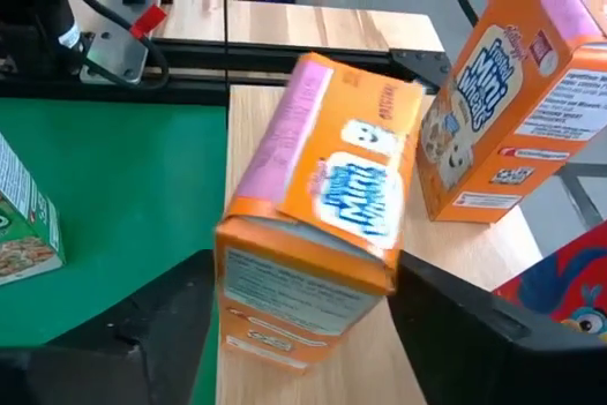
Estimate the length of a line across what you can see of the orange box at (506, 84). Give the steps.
Real size ≈ 8.0 cm
Endpoints: (468, 42), (571, 156)
Size in pixels = √((571 - 468)² + (156 - 42)²) = 154 px
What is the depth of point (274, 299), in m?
0.106
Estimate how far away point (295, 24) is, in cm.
42.3
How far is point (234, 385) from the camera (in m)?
0.177
